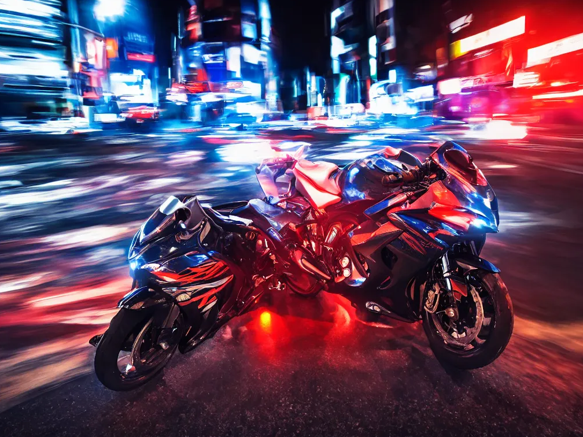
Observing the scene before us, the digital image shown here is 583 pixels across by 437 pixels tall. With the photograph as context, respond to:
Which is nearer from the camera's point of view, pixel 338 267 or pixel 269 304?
pixel 338 267

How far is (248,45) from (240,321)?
5173cm

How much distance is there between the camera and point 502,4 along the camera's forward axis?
22805mm

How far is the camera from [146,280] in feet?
6.81

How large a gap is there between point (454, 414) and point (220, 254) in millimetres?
1544

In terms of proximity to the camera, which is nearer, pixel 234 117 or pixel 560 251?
pixel 560 251

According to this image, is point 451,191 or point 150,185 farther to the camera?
point 150,185

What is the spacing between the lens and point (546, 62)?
45.4 ft

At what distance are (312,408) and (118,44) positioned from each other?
7030cm

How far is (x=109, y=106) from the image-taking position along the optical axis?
3027 cm

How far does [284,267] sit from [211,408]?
104cm

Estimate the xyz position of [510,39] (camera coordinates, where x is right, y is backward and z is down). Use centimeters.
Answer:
(1265, -2165, -1032)

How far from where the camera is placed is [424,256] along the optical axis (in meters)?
2.15

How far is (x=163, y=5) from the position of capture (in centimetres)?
2237

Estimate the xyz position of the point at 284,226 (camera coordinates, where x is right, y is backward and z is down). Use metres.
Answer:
(-0.05, -2.69, 0.06)

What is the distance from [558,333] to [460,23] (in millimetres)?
34239

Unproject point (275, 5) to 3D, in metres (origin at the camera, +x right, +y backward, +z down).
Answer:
(-0.54, -12.79, -7.24)

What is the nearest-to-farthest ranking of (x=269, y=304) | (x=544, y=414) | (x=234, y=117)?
(x=544, y=414)
(x=269, y=304)
(x=234, y=117)

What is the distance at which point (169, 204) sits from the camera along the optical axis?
227 cm

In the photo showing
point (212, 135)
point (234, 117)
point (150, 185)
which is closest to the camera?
point (150, 185)

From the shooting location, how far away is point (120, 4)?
51170 millimetres

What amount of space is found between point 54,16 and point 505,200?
31721 mm

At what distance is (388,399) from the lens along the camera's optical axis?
6.73 ft
